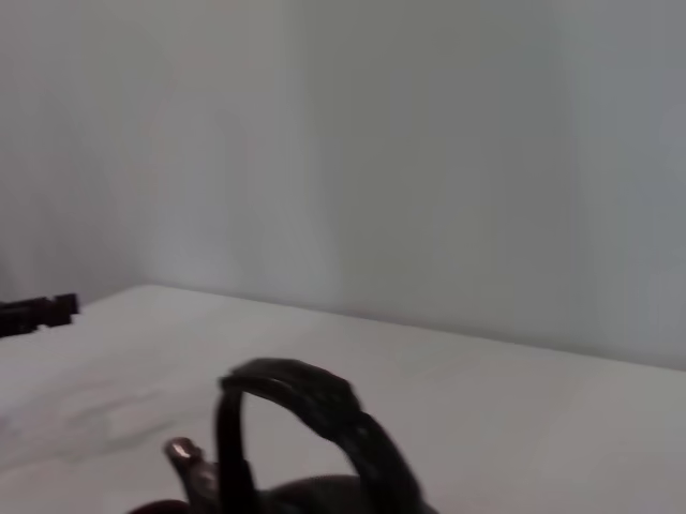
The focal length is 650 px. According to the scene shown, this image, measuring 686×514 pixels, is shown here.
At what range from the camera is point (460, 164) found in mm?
543

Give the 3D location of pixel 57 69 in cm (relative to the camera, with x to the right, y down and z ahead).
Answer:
(-39.0, -25.3, 87.2)

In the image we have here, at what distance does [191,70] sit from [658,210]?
49.1cm

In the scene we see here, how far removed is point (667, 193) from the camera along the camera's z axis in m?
0.452

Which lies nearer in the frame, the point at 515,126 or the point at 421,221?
the point at 515,126

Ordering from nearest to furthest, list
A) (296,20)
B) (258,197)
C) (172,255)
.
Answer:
(296,20), (258,197), (172,255)

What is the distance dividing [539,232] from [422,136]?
127 millimetres

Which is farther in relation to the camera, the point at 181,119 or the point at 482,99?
the point at 181,119

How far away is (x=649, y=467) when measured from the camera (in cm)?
37.7

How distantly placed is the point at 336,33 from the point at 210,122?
21.4cm

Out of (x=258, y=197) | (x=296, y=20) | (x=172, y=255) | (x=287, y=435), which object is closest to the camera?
(x=287, y=435)

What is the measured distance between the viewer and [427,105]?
541 mm

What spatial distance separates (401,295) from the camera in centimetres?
64.2

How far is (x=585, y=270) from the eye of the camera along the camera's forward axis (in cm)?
51.1

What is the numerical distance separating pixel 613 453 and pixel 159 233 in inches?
25.97

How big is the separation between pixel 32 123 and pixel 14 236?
0.274 m

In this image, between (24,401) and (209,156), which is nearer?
(24,401)

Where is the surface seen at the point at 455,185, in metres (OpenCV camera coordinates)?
(0.089, -0.062, 0.554)

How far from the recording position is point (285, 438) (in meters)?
0.473

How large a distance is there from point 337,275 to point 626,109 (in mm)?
338

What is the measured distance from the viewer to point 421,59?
52.7 centimetres

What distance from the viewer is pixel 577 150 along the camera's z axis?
47.7 centimetres

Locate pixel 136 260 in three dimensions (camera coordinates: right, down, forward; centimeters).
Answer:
(-31.1, 0.3, 94.7)
